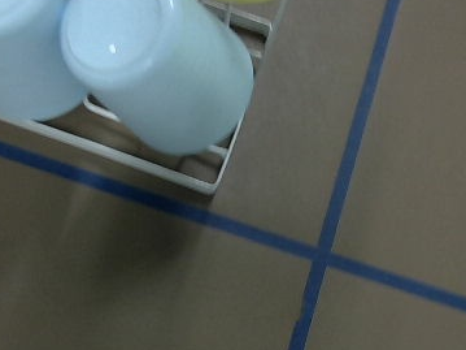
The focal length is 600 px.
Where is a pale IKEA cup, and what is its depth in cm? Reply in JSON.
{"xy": [169, 69], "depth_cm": 24.9}
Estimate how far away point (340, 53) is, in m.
0.44
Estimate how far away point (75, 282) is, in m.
0.38
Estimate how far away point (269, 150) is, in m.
0.41
